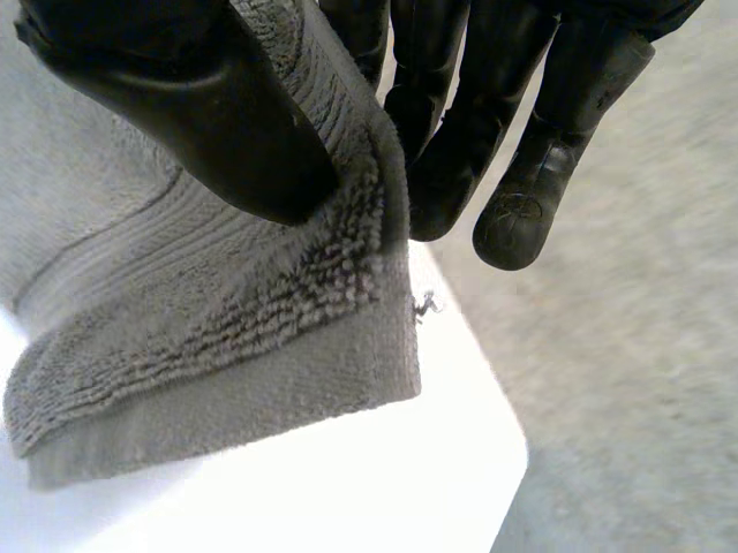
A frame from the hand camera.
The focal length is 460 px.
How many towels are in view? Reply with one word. One
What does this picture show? A black robotic hand holds a grey textured towel over a bright white surface, with a blurry grey-beige floor beyond it.
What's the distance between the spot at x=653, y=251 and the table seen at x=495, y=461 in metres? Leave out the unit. 0.346
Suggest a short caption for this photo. Robot hand gripping a grey towel
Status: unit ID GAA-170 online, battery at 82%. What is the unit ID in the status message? GAA-170
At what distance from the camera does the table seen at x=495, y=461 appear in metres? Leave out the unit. 0.630
